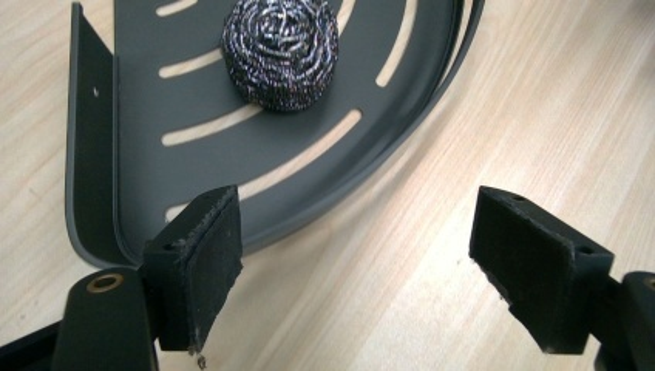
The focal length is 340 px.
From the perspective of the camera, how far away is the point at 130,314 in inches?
2.19

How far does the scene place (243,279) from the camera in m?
0.163

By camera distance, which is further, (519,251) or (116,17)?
(116,17)

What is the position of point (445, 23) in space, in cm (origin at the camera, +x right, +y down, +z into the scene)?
(7.7, -10.6, 21.8)

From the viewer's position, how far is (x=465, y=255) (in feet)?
0.594

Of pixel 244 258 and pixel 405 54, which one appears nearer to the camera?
pixel 244 258

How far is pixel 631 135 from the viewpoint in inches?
8.53

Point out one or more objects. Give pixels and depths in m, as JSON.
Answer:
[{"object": "scourer", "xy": [280, 51], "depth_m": 0.152}]

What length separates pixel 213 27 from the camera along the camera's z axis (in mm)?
197

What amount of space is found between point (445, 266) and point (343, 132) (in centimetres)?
9.2

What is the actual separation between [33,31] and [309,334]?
0.724 ft

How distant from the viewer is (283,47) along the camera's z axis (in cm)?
15.2

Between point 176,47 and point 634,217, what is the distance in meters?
0.289

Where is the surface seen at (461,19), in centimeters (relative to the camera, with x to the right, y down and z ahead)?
(8.7, -10.8, 21.7)

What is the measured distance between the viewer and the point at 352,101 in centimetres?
19.5

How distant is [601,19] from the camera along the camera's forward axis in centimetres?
24.0

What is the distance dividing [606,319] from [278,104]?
5.93 inches

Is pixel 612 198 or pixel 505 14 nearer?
pixel 612 198
